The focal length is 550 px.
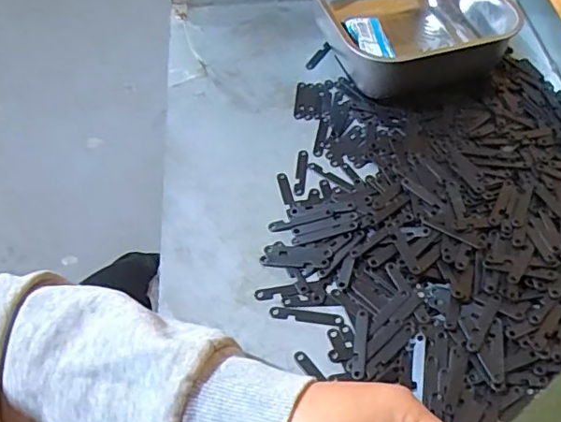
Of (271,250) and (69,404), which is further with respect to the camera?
(271,250)

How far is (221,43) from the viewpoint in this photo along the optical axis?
1.927 ft

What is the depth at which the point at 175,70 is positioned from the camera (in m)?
0.557

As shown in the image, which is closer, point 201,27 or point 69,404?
point 69,404

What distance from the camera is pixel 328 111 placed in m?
0.522

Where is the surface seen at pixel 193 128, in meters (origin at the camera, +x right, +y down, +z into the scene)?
(-0.079, -0.075, 0.516)

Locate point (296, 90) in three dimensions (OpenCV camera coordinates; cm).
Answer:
(1.7, -11.7, 54.2)

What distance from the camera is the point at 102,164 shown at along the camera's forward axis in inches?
68.95

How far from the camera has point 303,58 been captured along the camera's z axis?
56.5 cm

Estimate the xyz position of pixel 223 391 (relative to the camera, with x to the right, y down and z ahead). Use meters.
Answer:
(-0.029, 0.094, 0.288)

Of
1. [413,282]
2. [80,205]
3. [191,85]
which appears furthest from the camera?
[80,205]

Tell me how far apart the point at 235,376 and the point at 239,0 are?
45.8 centimetres

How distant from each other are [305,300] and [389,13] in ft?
1.222

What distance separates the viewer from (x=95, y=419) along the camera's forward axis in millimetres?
295

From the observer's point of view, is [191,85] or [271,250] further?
[191,85]

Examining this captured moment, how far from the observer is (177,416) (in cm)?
28.1

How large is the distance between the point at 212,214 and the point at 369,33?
10.35 inches

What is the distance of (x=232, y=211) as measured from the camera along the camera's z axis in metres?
0.449

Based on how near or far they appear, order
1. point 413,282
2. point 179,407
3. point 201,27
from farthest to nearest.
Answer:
point 201,27 → point 413,282 → point 179,407

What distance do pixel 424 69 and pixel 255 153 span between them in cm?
16.7

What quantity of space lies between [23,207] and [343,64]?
1.462m

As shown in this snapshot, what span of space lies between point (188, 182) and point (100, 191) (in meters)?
1.374

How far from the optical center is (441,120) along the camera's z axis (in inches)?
19.78
